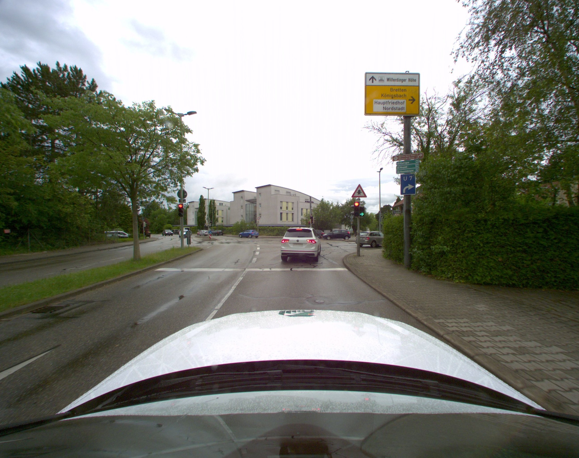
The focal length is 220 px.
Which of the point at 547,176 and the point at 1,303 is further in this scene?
the point at 547,176

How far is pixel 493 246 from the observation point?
5345mm

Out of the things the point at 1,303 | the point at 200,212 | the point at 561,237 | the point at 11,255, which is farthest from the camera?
the point at 200,212

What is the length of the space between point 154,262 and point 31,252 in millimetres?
13076

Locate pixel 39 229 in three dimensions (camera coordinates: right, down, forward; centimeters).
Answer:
(-1789, 9, 1523)

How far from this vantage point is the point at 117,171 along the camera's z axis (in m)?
7.73

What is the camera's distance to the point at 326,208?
1571 inches

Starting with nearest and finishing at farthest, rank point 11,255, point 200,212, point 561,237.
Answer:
point 561,237, point 11,255, point 200,212

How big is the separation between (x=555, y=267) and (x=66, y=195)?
85.3 ft

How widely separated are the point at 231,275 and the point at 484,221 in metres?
7.24

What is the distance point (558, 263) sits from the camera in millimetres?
4844

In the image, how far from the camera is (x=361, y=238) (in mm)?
19522

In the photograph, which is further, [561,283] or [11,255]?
[11,255]

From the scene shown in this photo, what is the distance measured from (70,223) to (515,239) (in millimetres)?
26391

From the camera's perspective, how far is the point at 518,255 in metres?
5.15

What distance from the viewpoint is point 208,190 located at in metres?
38.2

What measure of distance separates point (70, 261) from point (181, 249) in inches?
209

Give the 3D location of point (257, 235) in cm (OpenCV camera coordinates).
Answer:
(-671, 147, 4025)

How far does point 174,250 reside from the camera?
1252cm

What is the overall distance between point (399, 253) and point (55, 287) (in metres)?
10.8

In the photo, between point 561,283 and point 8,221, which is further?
point 8,221

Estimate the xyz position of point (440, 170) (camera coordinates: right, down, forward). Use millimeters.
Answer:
(4114, -1576, 6076)

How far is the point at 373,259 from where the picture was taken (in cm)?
1036
